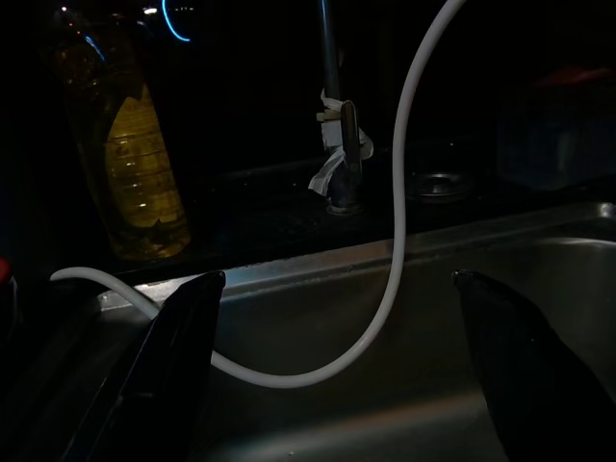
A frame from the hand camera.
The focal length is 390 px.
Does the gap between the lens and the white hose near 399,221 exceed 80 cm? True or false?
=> false
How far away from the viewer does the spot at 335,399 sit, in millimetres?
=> 424 mm
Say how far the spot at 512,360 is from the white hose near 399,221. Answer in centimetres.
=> 29.7 cm
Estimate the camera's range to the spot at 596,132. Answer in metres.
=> 0.394 m
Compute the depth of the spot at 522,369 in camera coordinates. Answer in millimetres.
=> 75 mm
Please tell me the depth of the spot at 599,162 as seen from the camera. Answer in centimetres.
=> 41.0 cm
